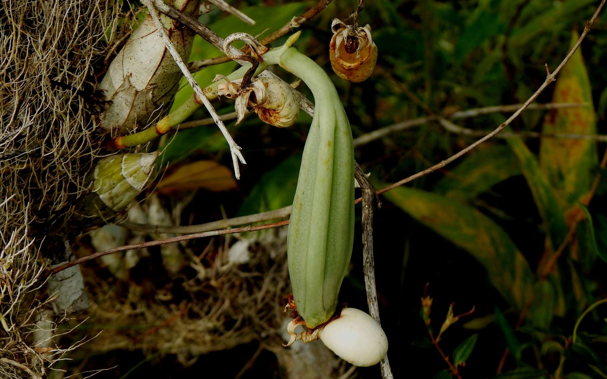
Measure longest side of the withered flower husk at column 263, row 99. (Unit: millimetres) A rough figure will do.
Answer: About 25 mm.
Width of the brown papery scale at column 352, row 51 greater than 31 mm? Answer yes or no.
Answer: No.
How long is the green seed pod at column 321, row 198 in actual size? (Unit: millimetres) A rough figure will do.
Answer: About 70 mm.
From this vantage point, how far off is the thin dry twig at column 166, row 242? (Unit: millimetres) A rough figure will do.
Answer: About 222 mm.
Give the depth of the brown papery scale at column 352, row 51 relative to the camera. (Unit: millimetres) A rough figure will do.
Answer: About 199 mm.
